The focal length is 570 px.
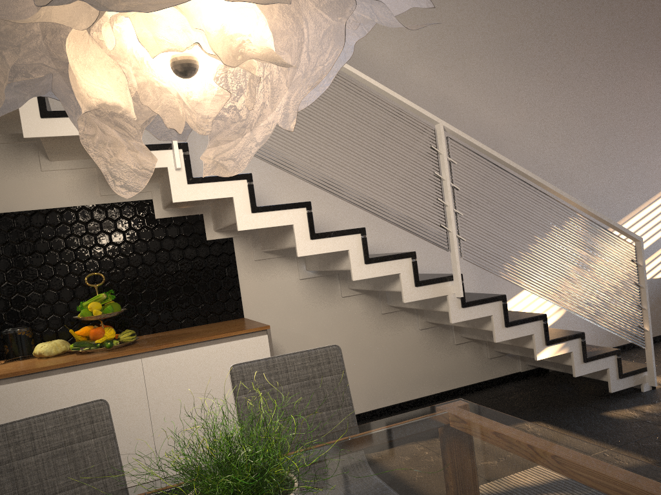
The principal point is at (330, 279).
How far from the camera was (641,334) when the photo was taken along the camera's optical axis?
384 cm

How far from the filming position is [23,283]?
10.7 ft

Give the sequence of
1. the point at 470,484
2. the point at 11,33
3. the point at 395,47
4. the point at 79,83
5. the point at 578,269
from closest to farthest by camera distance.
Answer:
the point at 11,33 → the point at 79,83 → the point at 470,484 → the point at 578,269 → the point at 395,47

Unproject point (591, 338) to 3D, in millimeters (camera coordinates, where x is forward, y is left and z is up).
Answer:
(4931, -2253, -511)

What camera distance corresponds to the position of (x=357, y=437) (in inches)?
67.2

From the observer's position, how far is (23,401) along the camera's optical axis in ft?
9.01

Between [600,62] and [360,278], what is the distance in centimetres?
340

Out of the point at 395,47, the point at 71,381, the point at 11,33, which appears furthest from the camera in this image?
the point at 395,47

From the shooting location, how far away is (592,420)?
353 centimetres

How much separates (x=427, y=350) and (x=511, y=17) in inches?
108

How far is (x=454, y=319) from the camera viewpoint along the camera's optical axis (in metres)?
3.33

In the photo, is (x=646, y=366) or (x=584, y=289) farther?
(x=646, y=366)

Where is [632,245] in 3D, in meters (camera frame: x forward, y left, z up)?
(3.80, -2.01, 0.22)

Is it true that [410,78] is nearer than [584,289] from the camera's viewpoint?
No

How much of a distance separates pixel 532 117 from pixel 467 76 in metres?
0.69

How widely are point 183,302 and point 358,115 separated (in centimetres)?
159

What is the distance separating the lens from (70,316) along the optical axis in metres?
3.36

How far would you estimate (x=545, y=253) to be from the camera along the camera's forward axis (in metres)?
3.52

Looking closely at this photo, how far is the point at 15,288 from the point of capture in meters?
3.25

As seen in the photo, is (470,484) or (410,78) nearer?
(470,484)

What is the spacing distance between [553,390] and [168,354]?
2823 mm

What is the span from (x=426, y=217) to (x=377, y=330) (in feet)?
3.98

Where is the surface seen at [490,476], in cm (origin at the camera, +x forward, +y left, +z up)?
(133, -37, -46)
